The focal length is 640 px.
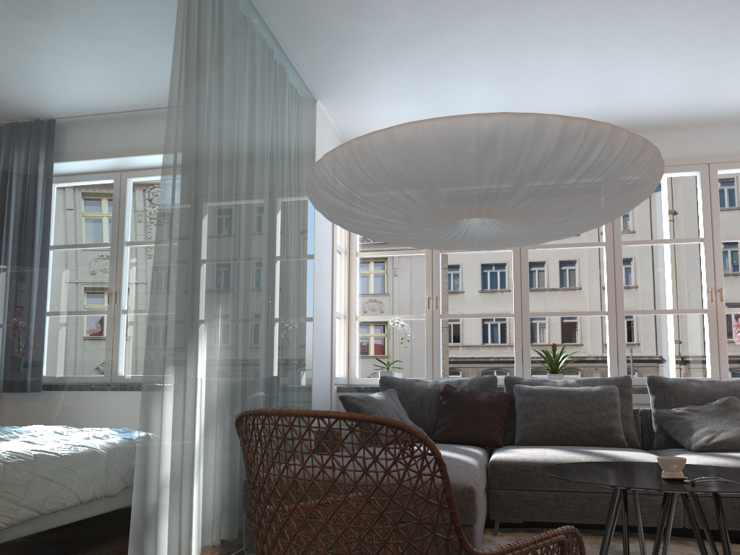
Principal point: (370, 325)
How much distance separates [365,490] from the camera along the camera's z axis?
2.53 m

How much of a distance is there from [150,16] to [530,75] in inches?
101

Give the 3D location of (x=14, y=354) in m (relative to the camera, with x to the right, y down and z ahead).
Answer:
(-0.94, 0.08, 1.69)

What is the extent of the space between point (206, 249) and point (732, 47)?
3.28 metres

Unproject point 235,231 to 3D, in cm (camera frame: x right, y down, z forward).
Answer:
(-65, -46, 310)

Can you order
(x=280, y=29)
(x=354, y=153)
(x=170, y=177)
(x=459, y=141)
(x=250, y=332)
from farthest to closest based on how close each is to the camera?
1. (x=280, y=29)
2. (x=250, y=332)
3. (x=170, y=177)
4. (x=354, y=153)
5. (x=459, y=141)

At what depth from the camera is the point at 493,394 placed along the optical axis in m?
4.21

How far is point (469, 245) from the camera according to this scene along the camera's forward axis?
9.80 feet

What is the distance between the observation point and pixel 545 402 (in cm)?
406

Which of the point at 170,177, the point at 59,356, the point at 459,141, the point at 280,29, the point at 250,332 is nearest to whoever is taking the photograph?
the point at 59,356

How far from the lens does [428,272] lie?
5125 millimetres

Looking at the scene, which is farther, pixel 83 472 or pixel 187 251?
pixel 187 251

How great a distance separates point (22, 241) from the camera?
1.73 metres

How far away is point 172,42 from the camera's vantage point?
253 cm

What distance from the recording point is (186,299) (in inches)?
103

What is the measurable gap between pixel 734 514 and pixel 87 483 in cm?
292

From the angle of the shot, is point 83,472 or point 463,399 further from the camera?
point 463,399

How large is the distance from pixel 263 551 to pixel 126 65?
5.63 ft

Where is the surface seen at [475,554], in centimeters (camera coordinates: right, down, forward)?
(20, 44, 123)

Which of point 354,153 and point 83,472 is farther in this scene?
point 354,153

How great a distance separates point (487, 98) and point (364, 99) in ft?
2.79

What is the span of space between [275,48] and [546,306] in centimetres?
5703

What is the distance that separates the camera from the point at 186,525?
2577 millimetres
